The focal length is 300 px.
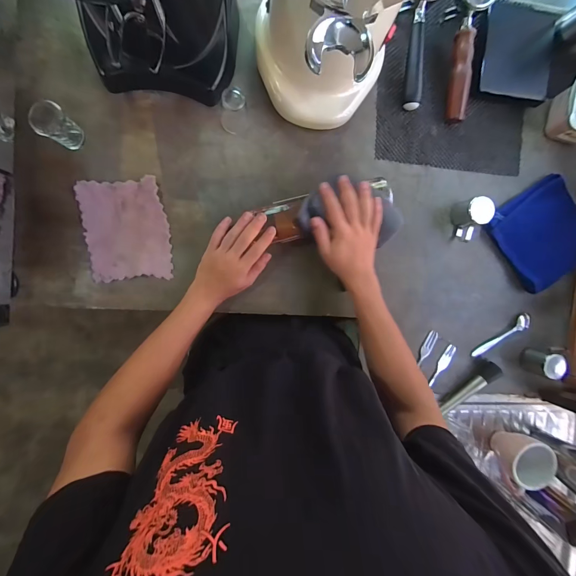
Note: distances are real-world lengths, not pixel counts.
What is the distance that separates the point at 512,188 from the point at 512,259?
0.134 meters

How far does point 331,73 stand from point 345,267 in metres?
0.293

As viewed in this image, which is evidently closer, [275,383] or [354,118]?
[275,383]

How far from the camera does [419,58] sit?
49.2 cm

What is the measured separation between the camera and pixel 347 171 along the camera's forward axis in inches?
20.85

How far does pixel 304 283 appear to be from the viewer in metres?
0.537

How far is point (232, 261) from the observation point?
456mm

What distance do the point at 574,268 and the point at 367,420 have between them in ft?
1.943

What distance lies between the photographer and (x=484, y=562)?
193mm

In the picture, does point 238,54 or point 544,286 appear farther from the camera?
point 544,286

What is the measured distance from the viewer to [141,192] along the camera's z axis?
0.480 m

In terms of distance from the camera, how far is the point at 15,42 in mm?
445

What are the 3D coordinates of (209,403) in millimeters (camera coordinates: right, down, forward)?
(-77, 114, 292)

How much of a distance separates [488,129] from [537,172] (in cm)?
13.1

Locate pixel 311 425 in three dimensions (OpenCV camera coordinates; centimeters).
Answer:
(2.0, 12.0, 25.8)

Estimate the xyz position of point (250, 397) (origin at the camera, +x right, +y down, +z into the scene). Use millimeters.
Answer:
(-37, 109, 295)

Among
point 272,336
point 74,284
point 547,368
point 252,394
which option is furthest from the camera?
point 547,368

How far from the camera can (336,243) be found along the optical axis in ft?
1.508

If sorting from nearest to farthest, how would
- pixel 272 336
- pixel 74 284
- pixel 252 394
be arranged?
1. pixel 252 394
2. pixel 272 336
3. pixel 74 284

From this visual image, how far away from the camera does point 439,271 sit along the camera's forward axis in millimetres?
564

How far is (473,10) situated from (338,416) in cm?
66.2

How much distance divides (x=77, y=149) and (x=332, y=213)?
1.361ft

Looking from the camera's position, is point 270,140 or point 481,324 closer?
point 270,140
